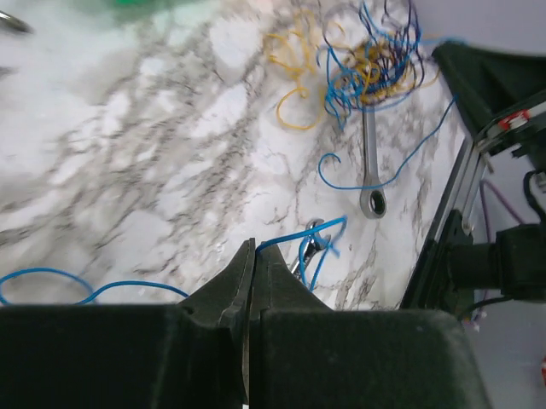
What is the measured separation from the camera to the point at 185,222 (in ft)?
0.770

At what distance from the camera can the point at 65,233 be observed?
0.187 meters

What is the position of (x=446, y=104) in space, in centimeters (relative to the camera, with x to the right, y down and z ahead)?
(30.4, -18.5, 58.9)

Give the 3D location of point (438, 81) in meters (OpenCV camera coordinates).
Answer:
(0.286, -0.224, 0.583)

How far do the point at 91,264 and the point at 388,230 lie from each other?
1.047ft

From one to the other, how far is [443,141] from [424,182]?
121 mm

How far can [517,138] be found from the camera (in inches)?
9.70

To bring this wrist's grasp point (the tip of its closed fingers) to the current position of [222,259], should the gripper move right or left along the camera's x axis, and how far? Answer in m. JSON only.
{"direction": "left", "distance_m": 0.033}

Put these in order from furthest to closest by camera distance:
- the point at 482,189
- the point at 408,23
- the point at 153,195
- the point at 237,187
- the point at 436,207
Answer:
the point at 482,189
the point at 408,23
the point at 436,207
the point at 237,187
the point at 153,195

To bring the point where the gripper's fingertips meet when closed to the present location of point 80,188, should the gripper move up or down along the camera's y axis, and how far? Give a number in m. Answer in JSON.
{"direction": "up", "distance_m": 0.030}

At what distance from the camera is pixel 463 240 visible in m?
0.519

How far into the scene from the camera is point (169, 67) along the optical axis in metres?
0.247

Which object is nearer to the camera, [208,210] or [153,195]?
[153,195]

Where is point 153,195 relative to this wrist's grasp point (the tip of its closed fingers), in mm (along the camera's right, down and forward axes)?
(-75, -27, 74)

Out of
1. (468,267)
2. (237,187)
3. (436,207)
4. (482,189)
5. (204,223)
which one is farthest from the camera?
(482,189)

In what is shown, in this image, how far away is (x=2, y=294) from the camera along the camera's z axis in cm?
16.5

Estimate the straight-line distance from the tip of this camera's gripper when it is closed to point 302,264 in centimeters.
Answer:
15.5

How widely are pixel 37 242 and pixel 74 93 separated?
9.2 cm

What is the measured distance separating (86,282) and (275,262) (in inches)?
5.34

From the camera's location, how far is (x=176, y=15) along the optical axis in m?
0.258

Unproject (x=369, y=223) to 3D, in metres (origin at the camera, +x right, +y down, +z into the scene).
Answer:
(0.107, 0.017, 0.377)

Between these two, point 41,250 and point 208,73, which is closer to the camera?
point 41,250

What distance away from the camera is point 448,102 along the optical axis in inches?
23.48

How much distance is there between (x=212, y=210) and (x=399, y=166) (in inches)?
11.49

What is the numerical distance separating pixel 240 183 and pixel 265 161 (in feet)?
0.119

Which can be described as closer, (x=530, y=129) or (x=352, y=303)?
(x=530, y=129)

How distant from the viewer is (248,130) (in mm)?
286
